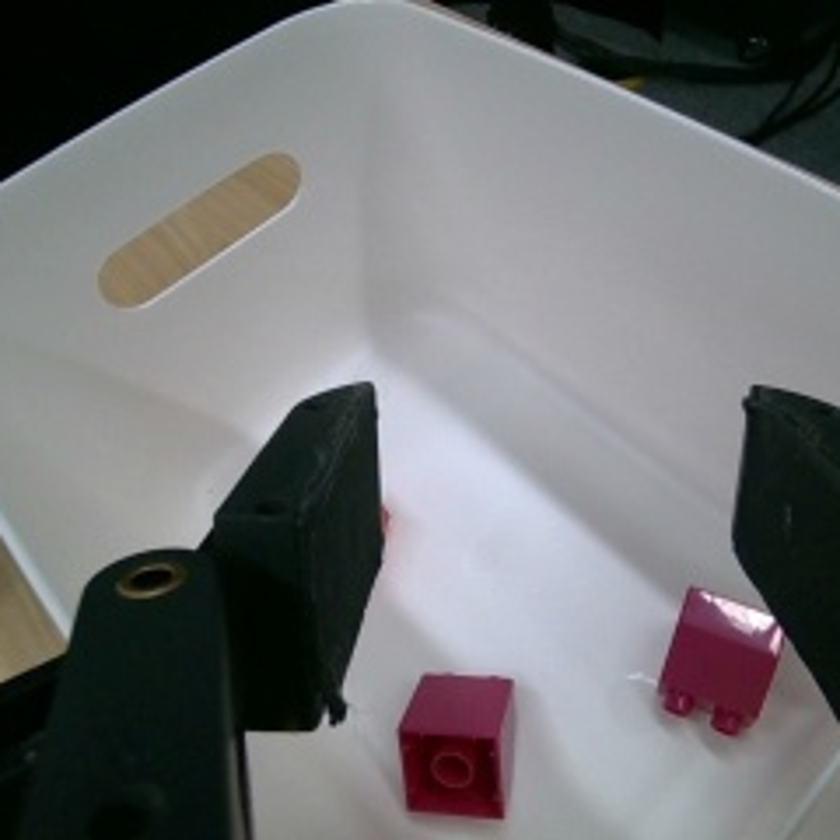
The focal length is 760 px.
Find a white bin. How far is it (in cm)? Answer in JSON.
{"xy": [540, 257], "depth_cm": 28.7}
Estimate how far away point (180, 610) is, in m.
0.063
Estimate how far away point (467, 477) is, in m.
0.312
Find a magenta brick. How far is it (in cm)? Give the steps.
Position in the image: (719, 670)
Opposite edges: (705, 708), (739, 606)
Size in the image = sqrt((739 - 705)^2 + (708 - 606)^2) = 108 px
Actual size ≈ 3.5 cm
Depth = focal length * actual size / size in the image = 760 * 3.5 / 108 = 24.6 cm
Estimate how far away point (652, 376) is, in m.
0.282
